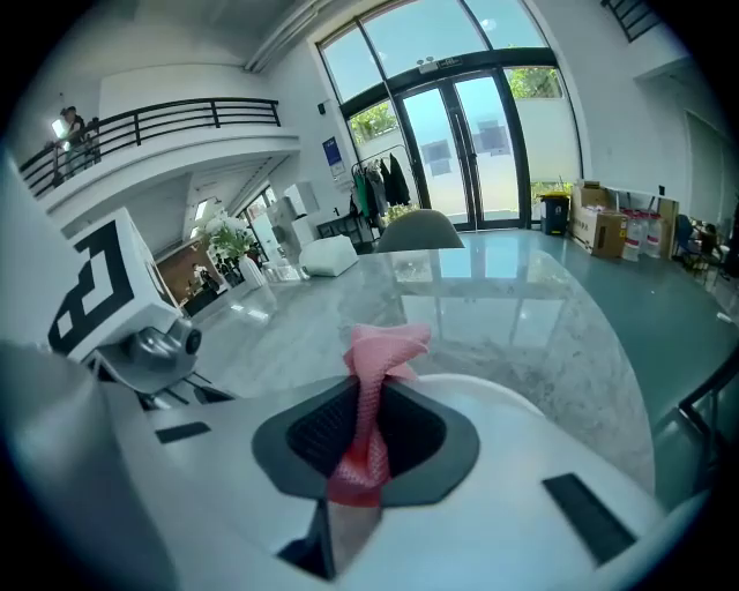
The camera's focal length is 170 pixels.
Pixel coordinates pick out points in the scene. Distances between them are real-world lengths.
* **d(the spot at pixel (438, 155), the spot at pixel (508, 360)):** 323.9 centimetres
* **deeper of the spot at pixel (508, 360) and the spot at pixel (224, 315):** The spot at pixel (224, 315)
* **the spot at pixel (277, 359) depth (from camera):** 20.5 centimetres
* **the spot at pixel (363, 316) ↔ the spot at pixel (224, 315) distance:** 47.2 centimetres
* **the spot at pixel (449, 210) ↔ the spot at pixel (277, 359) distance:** 323.2 centimetres
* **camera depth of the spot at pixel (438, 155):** 225.0 centimetres
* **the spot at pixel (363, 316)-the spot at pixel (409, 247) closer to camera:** The spot at pixel (363, 316)
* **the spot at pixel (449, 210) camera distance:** 266.7 centimetres
